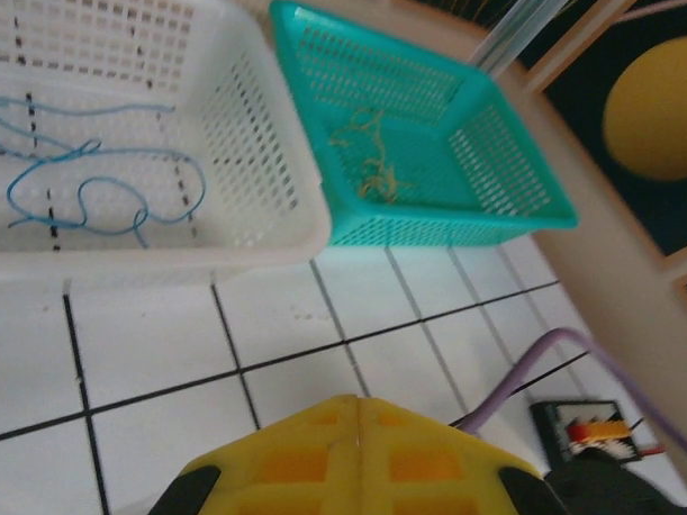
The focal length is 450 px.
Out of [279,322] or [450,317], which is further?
[450,317]

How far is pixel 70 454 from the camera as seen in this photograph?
0.825 feet

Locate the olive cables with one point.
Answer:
[371, 165]

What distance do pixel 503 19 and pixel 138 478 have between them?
0.759 metres

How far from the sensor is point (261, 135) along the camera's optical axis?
352mm

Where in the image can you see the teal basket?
(439, 227)

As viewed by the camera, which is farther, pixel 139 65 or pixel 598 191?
pixel 598 191

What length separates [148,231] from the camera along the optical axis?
1.124 ft

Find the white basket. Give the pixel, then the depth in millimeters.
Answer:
[259, 154], 350 millimeters

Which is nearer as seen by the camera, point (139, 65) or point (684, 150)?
point (139, 65)

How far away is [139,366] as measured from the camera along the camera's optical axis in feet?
0.967

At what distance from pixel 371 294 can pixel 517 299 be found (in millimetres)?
228

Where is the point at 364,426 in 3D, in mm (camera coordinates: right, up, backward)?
(4, -29, -77)

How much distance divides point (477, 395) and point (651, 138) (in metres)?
0.436

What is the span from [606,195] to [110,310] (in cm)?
64.8

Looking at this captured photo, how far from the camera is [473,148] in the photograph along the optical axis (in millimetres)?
621

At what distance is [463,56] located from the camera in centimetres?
73.3

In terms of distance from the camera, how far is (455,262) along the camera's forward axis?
1.741 feet

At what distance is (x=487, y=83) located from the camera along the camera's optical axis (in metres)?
0.604

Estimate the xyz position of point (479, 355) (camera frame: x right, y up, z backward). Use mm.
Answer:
(144, -104, -468)
